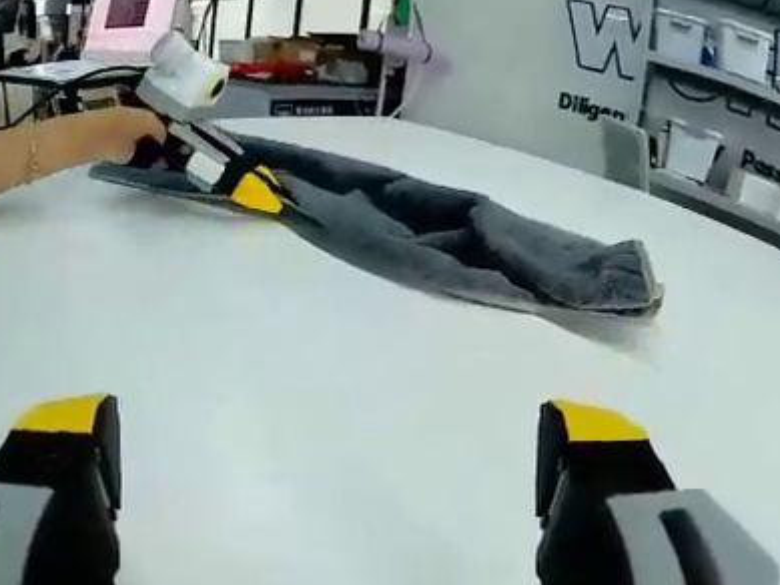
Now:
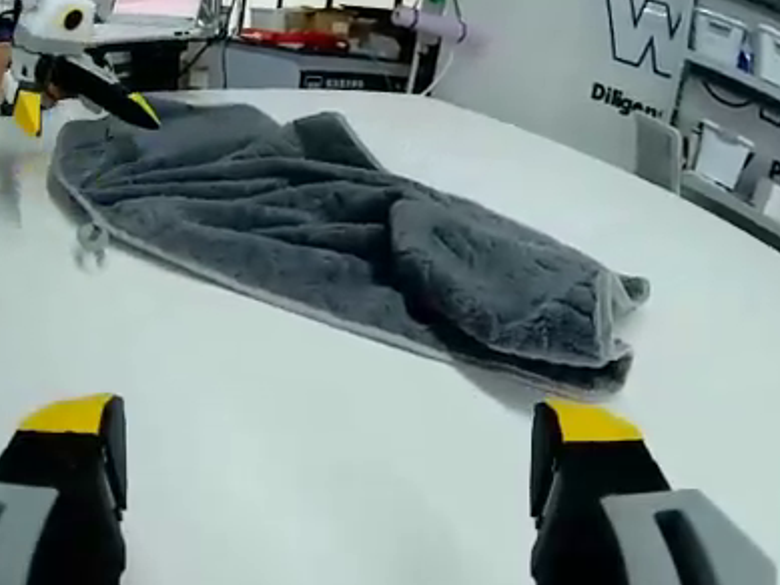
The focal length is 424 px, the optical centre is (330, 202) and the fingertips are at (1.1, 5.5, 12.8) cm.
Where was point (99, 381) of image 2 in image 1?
[97, 383]
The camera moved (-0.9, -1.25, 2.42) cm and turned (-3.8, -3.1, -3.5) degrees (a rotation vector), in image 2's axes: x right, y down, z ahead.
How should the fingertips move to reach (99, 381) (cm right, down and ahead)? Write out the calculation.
Same point in image 1: (97, 383)
Lens distortion: significant, but it mostly cancels in the depth
Without the rotation = (97, 383) rotated by (3.8, 3.1, 3.5) degrees = (122, 333)
Disparity in y = 333 - 381 = -48 px
Pixels from centre = 333 - 202 = 131 px
Depth = (focal length * move down - pixels from centre * move ahead) / disparity = (424 * (-1.25) - 131 * 2.42) / (-48) = (-530 - 317.02) / (-48) = -847.02 / (-48) = 17.6 cm
Right of the camera ≈ -11.6 cm
Down from the camera ≈ 9.0 cm
From the fingertips = (right, down, depth) - fingertips = (-11.6, 9.0, 17.6) - (1.1, 5.5, 12.8) = (-12.7, 3.5, 4.8) cm
Between the fingers? no
